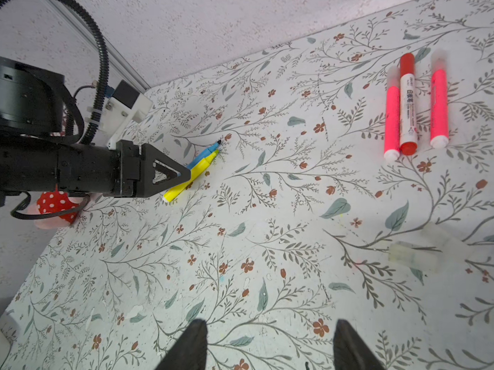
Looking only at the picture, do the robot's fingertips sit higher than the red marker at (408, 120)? No.
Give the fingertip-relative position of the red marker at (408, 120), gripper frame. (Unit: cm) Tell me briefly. Move 15.4 centimeters right, 4.1 centimeters up and 20.3 centimeters forward.
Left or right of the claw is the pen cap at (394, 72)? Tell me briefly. Right, that's it.
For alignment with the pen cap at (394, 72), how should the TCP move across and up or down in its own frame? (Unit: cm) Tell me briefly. Move the gripper 16.9 centimeters right and 8.4 centimeters up.
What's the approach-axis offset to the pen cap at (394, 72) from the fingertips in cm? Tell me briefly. 28.8 centimeters more.
